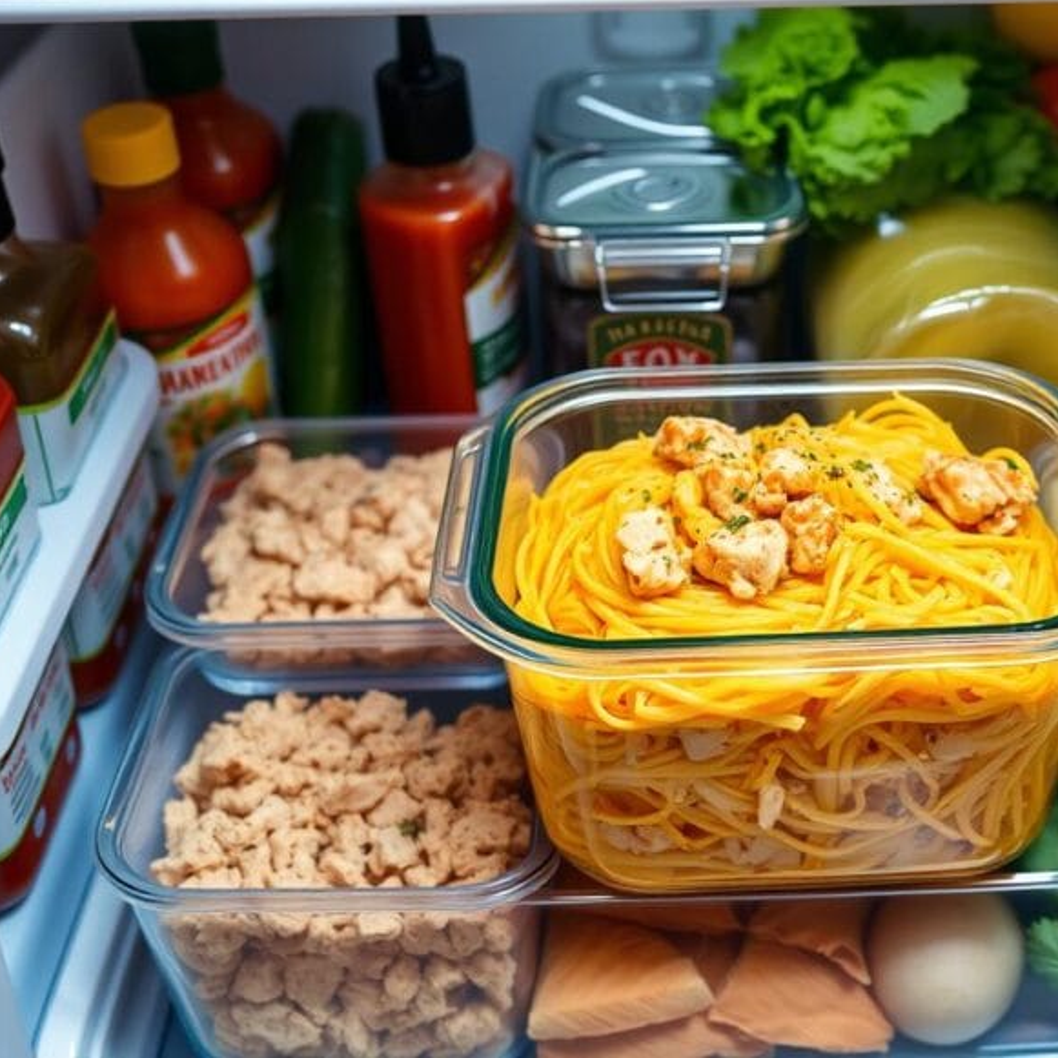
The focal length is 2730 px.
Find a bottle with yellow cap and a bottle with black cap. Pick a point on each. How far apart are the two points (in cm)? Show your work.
Bottle with yellow cap: at (175, 283), depth: about 107.2 cm
Bottle with black cap: at (439, 243), depth: about 108.2 cm
Offset in the image plane: about 10.3 cm
Depth offset = 108.2 - 107.2 = 1.0 cm
Distance = sqrt(offset in the image plane^2 + depth offset^2) = sqrt(10.3^2 + 1.0^2) = 10.3 cm
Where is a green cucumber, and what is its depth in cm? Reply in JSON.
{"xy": [321, 266], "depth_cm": 113.1}
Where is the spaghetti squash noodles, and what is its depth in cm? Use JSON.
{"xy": [785, 716], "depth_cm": 87.7}
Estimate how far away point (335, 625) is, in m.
1.00
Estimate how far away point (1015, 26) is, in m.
1.13
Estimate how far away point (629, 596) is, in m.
0.90
